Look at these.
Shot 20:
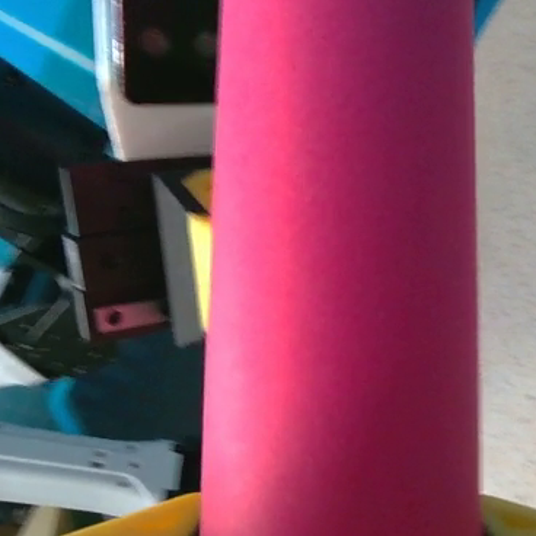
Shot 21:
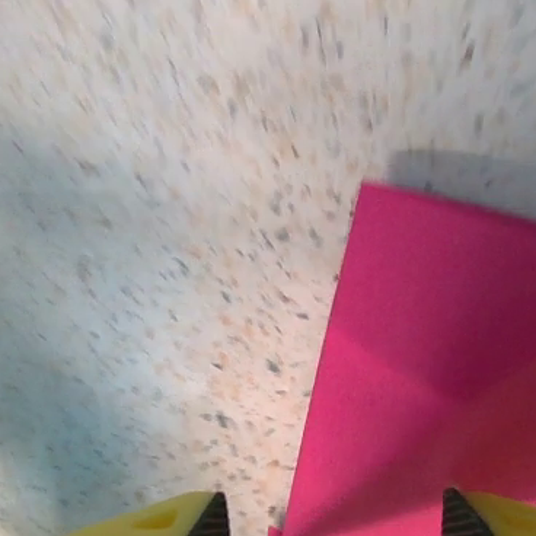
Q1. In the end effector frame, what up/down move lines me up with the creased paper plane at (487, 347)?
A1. Approximately 0.5 in up.

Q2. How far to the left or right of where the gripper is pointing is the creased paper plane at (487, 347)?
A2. 1.2 in right, roughly.

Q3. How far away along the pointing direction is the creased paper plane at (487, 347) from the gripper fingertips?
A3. 1.3 in ahead.

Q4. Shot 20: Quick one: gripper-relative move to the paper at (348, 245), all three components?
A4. 0.0 in right, 1.9 in up and 0.2 in back to reach the paper at (348, 245).

